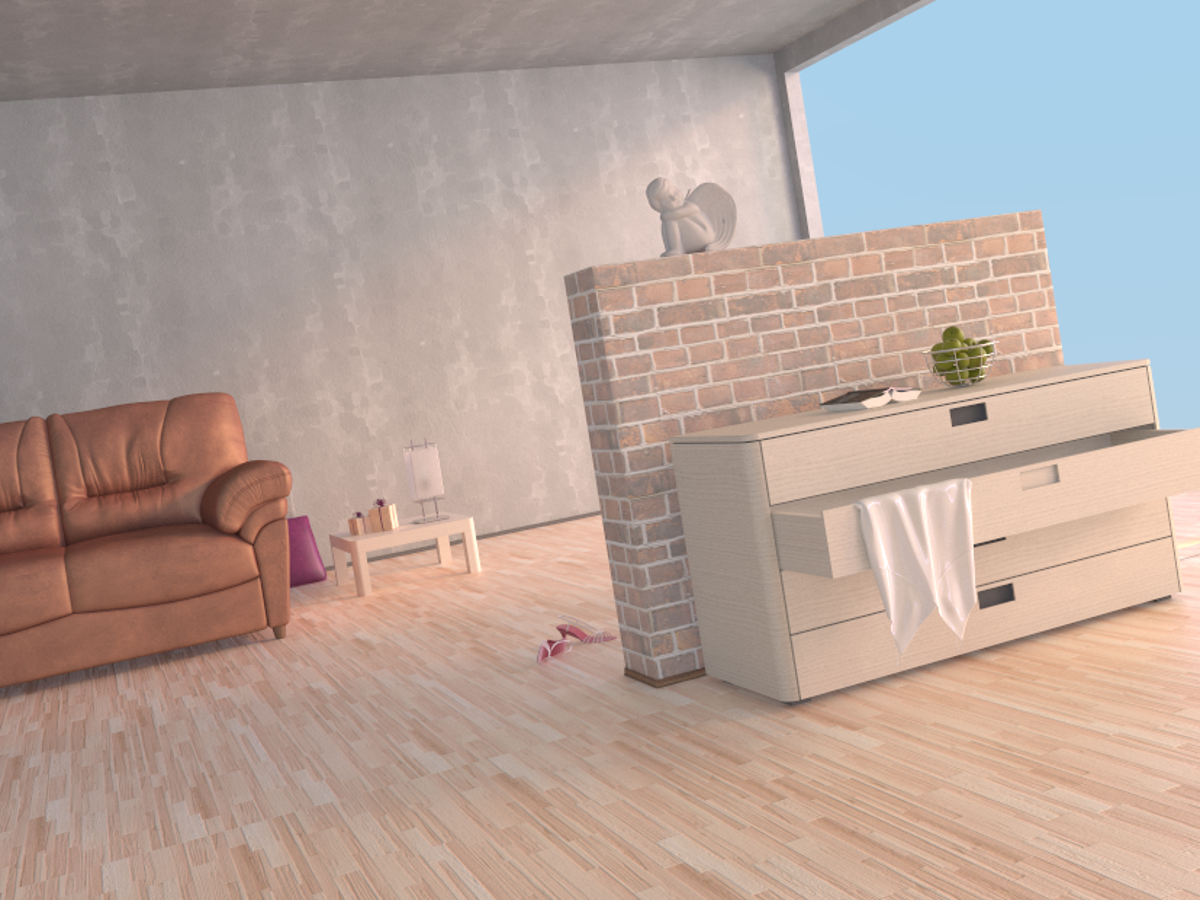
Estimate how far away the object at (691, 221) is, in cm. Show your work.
Endpoints: (650, 206), (735, 206)
Actual size ~ 22.4 cm
Apparent size = 735 - 650 = 85 px
Focal length ~ 1290 px
Depth = focal length * actual size / apparent size = 1290 * 22.4 / 85 = 340.0 cm
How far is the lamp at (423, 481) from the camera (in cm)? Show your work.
Endpoints: (421, 444), (434, 519)
Actual size ~ 34.3 cm
Apparent size = sqrt((434 - 421)**2 + (519 - 444)**2) = 76 px
Depth = focal length * actual size / apparent size = 1290 * 34.3 / 76 = 582.2 cm
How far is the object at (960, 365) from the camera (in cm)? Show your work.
Endpoints: (926, 363), (995, 352)
Actual size ~ 18.0 cm
Apparent size = sqrt((995 - 926)**2 + (363 - 352)**2) = 70 px
Depth = focal length * actual size / apparent size = 1290 * 18.0 / 70 = 331.7 cm
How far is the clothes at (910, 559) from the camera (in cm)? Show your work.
Endpoints: (927, 484), (960, 641)
Actual size ~ 33.9 cm
Apparent size = sqrt((960 - 927)**2 + (641 - 484)**2) = 160 px
Depth = focal length * actual size / apparent size = 1290 * 33.9 / 160 = 273.3 cm
